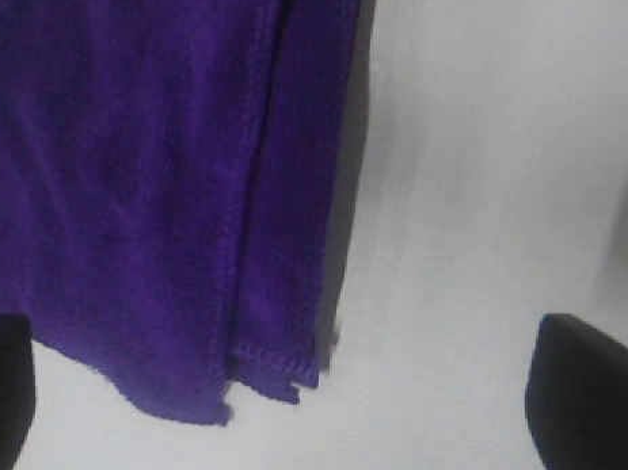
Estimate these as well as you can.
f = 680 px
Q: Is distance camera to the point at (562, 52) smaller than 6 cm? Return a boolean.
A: false
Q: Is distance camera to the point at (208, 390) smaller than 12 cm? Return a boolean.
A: false
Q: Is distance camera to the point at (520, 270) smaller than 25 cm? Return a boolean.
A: true
